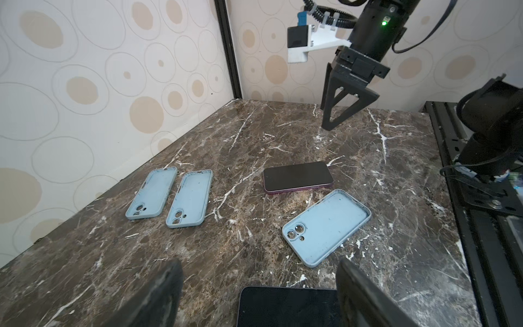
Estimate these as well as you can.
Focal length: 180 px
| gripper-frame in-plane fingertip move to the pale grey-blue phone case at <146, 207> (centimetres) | 24.8 to the left, 17.7 down |
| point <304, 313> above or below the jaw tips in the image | below |
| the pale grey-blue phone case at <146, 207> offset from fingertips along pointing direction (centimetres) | 26.6 |
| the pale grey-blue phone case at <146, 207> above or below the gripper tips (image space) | above |
